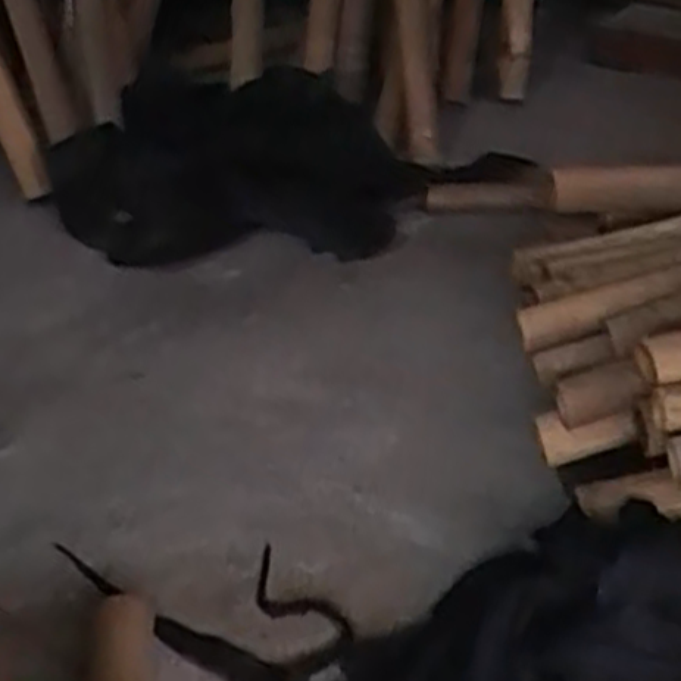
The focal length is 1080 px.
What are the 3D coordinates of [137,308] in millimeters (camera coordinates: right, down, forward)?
(-198, -32, 1050)

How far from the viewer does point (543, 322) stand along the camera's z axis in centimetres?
71.5

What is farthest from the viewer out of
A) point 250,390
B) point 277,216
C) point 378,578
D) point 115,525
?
point 277,216

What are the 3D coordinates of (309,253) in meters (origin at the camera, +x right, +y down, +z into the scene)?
(-0.031, -0.088, 1.093)

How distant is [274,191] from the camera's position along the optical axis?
1.162 meters

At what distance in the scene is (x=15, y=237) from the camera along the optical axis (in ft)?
3.953

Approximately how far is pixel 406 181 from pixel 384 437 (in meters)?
0.469

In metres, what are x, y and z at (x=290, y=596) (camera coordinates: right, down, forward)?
(-0.031, 0.160, 0.681)

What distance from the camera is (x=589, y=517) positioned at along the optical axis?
631 millimetres

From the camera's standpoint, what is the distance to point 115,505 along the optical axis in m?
0.773

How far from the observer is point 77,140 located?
119.9cm

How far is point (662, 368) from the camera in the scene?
0.574m

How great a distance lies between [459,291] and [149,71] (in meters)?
0.619

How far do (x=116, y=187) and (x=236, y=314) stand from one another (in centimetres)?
29.0

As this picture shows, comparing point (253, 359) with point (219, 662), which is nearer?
point (219, 662)

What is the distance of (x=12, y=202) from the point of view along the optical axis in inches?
49.24

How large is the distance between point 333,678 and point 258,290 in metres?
0.506

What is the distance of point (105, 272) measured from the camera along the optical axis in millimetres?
1142

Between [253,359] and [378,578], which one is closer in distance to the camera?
[378,578]

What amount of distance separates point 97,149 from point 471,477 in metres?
0.641

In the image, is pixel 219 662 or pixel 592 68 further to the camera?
pixel 592 68

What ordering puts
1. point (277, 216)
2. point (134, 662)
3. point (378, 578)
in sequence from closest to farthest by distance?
point (134, 662) < point (378, 578) < point (277, 216)

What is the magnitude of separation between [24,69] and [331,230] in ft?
1.358
